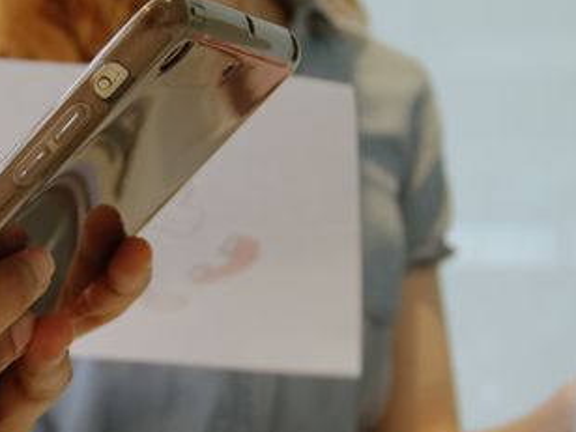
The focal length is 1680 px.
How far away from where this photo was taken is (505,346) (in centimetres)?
285

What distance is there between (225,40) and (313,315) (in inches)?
26.1

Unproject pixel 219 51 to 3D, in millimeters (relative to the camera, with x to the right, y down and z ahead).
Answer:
(-20, -48, 495)

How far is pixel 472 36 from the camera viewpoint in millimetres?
2909

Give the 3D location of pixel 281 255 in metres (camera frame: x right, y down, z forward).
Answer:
(0.00, 0.03, 1.10)

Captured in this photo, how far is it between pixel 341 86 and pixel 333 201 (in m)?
0.09

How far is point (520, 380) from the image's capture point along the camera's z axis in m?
2.84

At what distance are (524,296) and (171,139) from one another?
2334 millimetres

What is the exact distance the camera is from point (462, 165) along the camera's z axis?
291 cm

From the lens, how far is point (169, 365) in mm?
1633

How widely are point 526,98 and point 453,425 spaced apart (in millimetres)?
1287

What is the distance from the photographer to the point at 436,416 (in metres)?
1.64

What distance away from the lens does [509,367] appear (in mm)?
2852

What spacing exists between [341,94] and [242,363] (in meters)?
0.25

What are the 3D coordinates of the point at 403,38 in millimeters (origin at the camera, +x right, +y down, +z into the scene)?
(200, -311, 2991)

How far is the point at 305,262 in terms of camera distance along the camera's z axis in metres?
1.10

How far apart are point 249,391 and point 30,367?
0.98m

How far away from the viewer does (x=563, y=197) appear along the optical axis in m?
2.81
